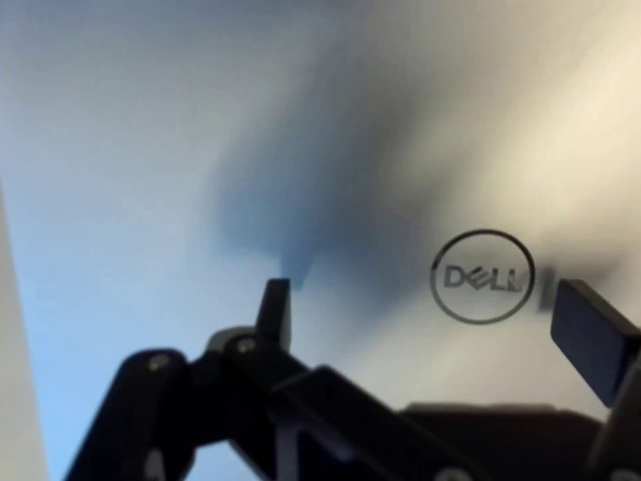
**How far do you reckon the spot at column 19, row 375 is from the silver Dell lid at column 131, row 234? Tell me briefly.**
About 107 mm apart.

**Depth check: is the spot at column 19, row 375 in front of the spot at column 7, row 25 from the camera's point of view?**
no

**Of the silver Dell lid at column 131, row 234 and the spot at column 338, row 394, which one is farther from the camera? Tell me briefly.**
The silver Dell lid at column 131, row 234 lies farther out.

**Is the spot at column 408, row 298 at less than 91 mm from the camera?**
no

**How far would I have to move to get from the spot at column 408, row 298 to the spot at column 152, row 150 in a straight line? Tell me briefly.**
About 103 mm.

**camera to the spot at column 463, row 353 distance pls
Tell me briefly.**
Its depth is about 176 mm.

